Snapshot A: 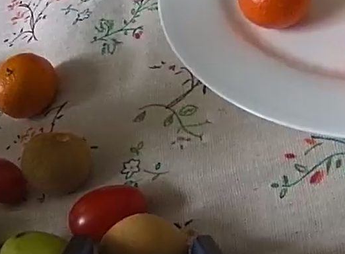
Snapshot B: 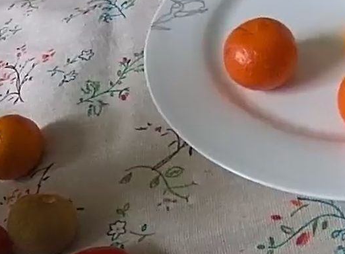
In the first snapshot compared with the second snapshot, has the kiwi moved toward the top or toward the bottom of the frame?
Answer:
toward the top
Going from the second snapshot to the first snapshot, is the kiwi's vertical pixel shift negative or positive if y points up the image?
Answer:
positive
